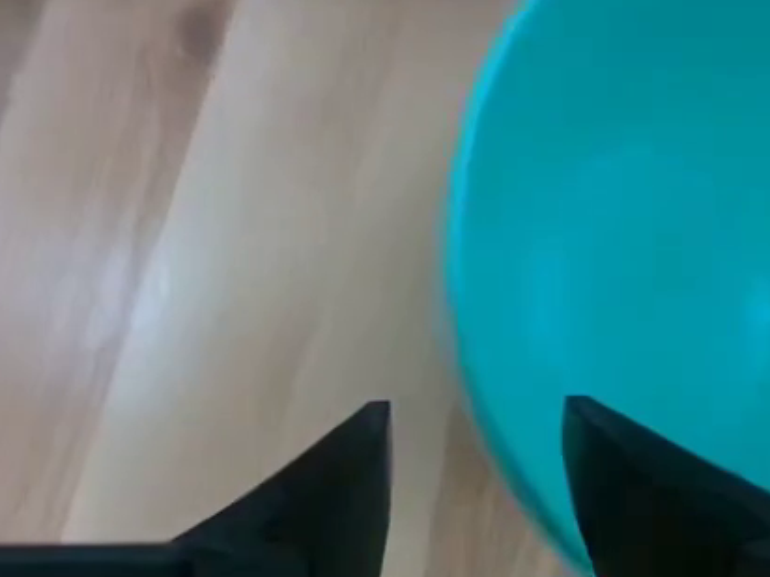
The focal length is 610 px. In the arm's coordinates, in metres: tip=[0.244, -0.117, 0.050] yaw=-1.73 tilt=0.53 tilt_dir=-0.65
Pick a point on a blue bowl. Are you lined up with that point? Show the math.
Blue bowl: at (731, 232)
Spot straight below the gripper: (396, 413)
Error right in the picture: about 0.096 m
Error up in the picture: about 0.053 m
Picture right, in the arm's axes = (cos(yaw), sin(yaw)) = (cos(-1.73), sin(-1.73)) = (-0.159, -0.987)
Picture up, in the arm's axes = (-sin(yaw), cos(yaw)) = (0.987, -0.159)
Move = error right * picture right + error up * picture up = 0.096 * (-0.159, -0.987) + 0.053 * (0.987, -0.159) = (0.037, -0.103) m
Goal = tip + move = (0.244, -0.117) + (0.037, -0.103) = (0.281, -0.220) m
Length of the move = sqrt(0.037^2 + (-0.103)^2) = 0.109 m
Lined up (within 0.02 m)? 0.109 >= 0.02, so no
